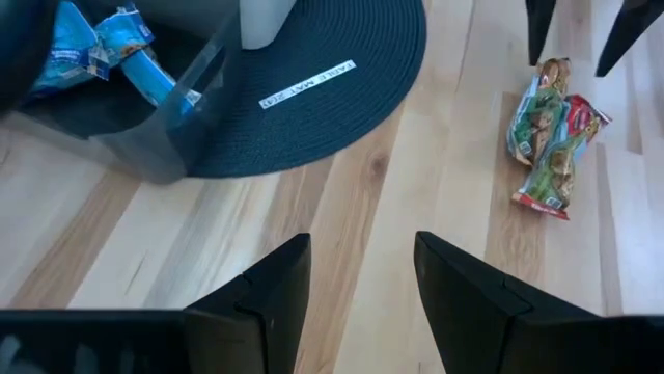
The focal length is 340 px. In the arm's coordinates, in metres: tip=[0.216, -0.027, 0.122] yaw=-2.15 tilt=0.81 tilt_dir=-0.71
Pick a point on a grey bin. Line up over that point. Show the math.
Grey bin: at (100, 112)
Spot straight below the gripper: (323, 304)
Gap right in the image ≈ -0.182 m
Gap up in the image ≈ 0.144 m
Image right, in the arm's axes = (cos(yaw), sin(yaw)) = (cos(-2.15), sin(-2.15)) = (-0.547, -0.837)
Image up, in the arm's axes = (-sin(yaw), cos(yaw)) = (0.837, -0.547)
Move = gap right × image right + gap up × image up = -0.182 × (-0.547, -0.837) + 0.144 × (0.837, -0.547) = (0.220, 0.074) m
Goal = tip + move = (0.216, -0.027) + (0.220, 0.074) = (0.436, 0.047) m
Distance to move = √(0.220² + 0.074²) = 0.232 m
Lined up already (within 0.02 m)? 0.232 ≥ 0.02, so no
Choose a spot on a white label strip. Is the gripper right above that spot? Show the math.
White label strip: at (342, 68)
Spot straight below the gripper: (323, 304)
Gap right in the image ≈ 0.015 m
Gap up in the image ≈ 0.206 m
Image right, in the arm's axes = (cos(yaw), sin(yaw)) = (cos(-2.15), sin(-2.15)) = (-0.547, -0.837)
Image up, in the arm's axes = (-sin(yaw), cos(yaw)) = (0.837, -0.547)
Move = gap right × image right + gap up × image up = 0.015 × (-0.547, -0.837) + 0.206 × (0.837, -0.547) = (0.164, -0.125) m
Goal = tip + move = (0.216, -0.027) + (0.164, -0.125) = (0.380, -0.152) m
Distance to move = √(0.164² + (-0.125)²) = 0.206 m
Lined up (within 0.02 m)? 0.206 ≥ 0.02, so no
